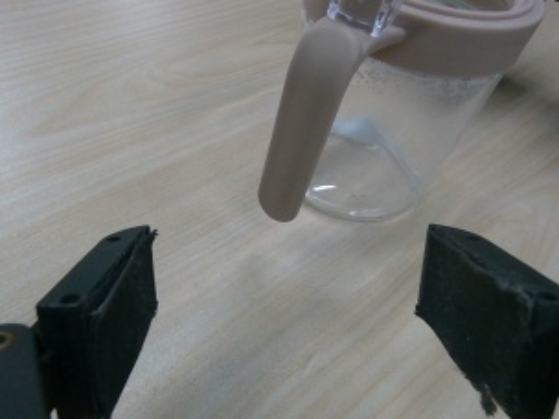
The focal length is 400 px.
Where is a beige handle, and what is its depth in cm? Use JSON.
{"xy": [333, 46], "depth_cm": 10.7}
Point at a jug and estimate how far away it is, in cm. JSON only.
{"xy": [418, 56], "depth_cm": 12.0}
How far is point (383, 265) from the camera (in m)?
0.171
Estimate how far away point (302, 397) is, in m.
0.132
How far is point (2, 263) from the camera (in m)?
0.148
